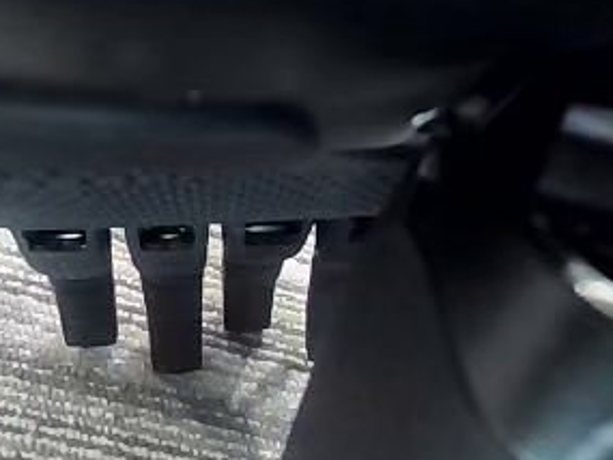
Q: Is it point (330, 256) or point (183, 198) that's closer to the camera?
A: point (183, 198)
Q: Please tell me the depth of point (571, 351) as seen from the camera. (Unit: cm) A rough figure will do. Write numbers in words.
A: five centimetres
Q: Point (108, 387): more than 40 centimetres from the lens or not? Write 1 for yes and 0 for no.
A: 0
